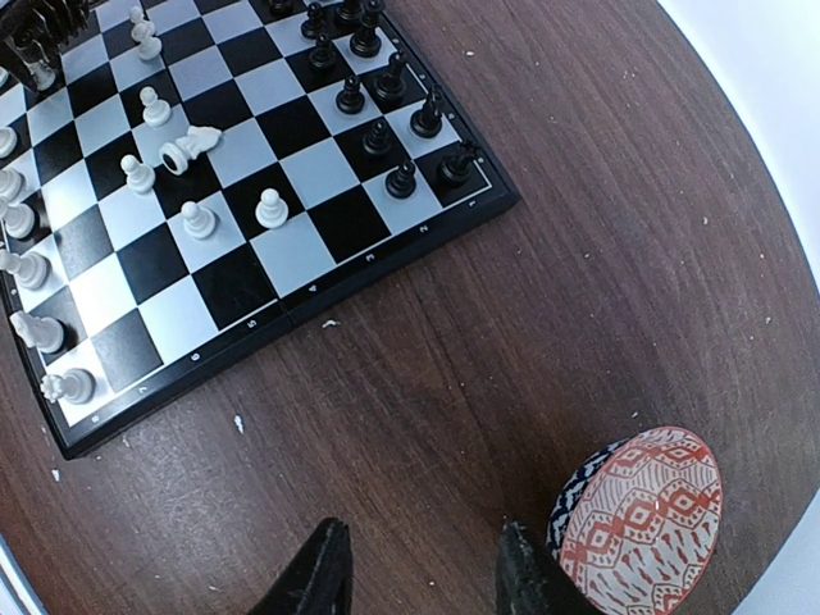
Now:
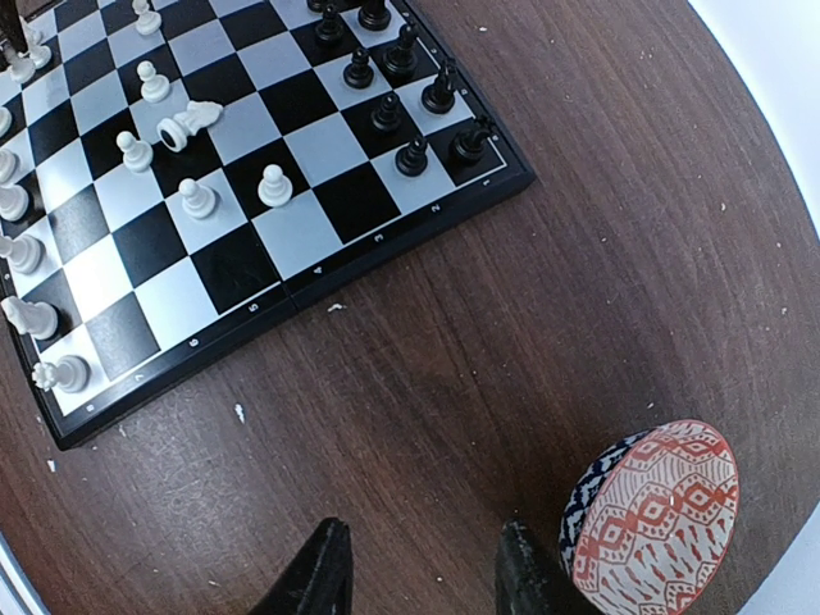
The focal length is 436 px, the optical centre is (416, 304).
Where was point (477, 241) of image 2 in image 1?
[464, 259]
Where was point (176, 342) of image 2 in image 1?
[178, 357]
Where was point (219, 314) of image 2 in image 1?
[219, 330]
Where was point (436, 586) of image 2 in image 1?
[428, 590]
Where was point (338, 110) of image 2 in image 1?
[331, 135]
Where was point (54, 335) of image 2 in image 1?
[60, 348]
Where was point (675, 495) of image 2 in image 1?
[661, 500]
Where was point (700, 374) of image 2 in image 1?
[683, 384]
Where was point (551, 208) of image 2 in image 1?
[535, 226]
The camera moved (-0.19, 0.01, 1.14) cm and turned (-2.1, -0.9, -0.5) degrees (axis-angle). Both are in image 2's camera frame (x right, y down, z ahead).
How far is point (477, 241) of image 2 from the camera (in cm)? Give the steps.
Same point in image 1: (464, 259)
Lens distortion: small
With the camera's turn undone = (464, 259) rotated by (2.1, 0.9, 0.5) degrees = (472, 243)
Shift in x = 472 - 477 = -5 px, too small to triangulate
Depth by eye ~ 22.6 cm
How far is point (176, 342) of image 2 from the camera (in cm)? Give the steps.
Same point in image 1: (178, 357)
Lens distortion: too large to triangulate
Depth by eye ~ 17.2 cm
